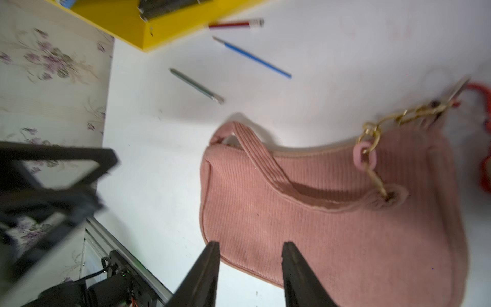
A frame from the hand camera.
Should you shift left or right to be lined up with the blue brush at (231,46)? left
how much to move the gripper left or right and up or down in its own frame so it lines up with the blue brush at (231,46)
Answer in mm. left by 27 millimetres, up by 106 millimetres
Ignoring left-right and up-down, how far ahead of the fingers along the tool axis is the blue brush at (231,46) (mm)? 238 millimetres
